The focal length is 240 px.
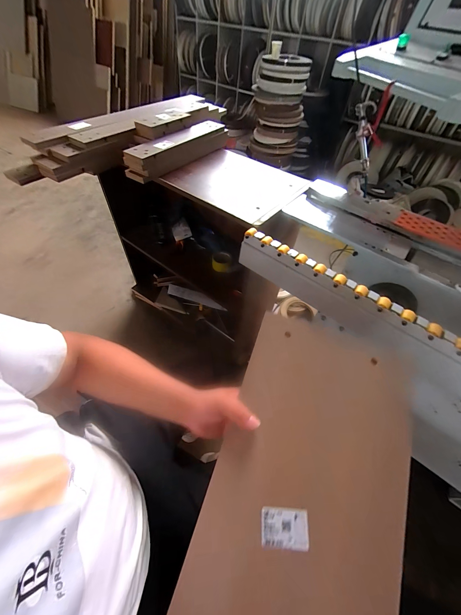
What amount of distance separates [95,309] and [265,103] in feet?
7.650

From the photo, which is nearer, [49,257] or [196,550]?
[196,550]

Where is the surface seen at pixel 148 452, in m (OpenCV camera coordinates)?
(-0.191, 0.336, 0.551)

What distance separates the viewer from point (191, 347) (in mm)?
1394

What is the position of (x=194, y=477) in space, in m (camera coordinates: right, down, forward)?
(-0.078, 0.371, 0.516)

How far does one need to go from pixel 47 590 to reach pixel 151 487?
0.335 meters

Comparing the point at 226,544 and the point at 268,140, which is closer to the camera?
the point at 226,544

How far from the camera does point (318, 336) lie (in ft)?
1.859

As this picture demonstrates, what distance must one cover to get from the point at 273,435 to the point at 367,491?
7.43 inches

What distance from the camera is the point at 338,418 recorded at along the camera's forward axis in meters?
0.517

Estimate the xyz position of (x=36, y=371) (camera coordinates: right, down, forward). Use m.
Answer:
(-0.243, 0.081, 0.297)

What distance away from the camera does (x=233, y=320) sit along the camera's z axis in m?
1.371

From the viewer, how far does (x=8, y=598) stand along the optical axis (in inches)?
6.89

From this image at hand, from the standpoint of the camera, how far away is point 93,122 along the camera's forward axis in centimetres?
78.9

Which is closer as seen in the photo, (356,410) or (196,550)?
(196,550)

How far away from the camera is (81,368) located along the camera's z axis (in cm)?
40.7

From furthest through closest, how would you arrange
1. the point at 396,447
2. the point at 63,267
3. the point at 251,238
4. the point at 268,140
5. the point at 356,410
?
the point at 268,140, the point at 63,267, the point at 251,238, the point at 356,410, the point at 396,447

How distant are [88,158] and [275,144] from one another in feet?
7.317

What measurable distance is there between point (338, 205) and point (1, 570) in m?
0.915

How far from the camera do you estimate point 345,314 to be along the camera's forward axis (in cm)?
53.5

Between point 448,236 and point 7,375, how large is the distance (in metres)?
0.820

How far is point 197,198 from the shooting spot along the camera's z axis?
0.703 m

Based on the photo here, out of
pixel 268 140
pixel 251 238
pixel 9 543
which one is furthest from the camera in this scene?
pixel 268 140
